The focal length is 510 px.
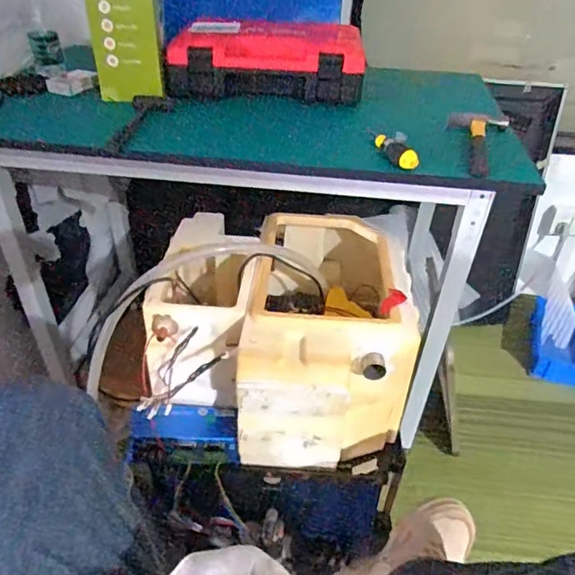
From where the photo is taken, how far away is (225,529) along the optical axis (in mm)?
748

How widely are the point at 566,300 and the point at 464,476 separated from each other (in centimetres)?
62.5

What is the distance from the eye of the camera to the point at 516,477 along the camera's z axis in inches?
46.50

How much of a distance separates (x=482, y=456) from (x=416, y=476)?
161 mm

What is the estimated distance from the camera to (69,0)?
1.29 meters

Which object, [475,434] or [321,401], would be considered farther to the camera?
[475,434]

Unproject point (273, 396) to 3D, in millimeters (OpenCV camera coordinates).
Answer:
(-18, 139, 656)

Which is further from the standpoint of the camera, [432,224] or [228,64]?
[432,224]

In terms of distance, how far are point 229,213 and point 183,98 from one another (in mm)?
621

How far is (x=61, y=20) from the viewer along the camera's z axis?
4.256 ft

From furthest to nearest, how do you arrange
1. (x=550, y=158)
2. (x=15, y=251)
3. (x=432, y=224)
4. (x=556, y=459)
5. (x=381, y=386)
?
(x=550, y=158)
(x=432, y=224)
(x=556, y=459)
(x=15, y=251)
(x=381, y=386)

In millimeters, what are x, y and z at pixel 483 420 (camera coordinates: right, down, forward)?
(468, 317, 1227)

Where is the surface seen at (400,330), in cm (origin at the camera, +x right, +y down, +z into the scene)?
(15.2, 5.7, 69.3)

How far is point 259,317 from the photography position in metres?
0.69

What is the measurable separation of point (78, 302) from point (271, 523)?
0.88 metres

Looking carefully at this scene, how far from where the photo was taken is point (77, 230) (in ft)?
4.60

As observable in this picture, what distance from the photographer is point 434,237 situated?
1313 millimetres

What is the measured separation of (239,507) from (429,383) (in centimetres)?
48.7

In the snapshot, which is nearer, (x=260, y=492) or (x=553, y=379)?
(x=260, y=492)

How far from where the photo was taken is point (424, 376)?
1066 mm

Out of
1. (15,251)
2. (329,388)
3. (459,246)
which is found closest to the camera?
(329,388)

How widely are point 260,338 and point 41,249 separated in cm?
82.0

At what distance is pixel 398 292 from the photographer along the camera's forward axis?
0.74 m
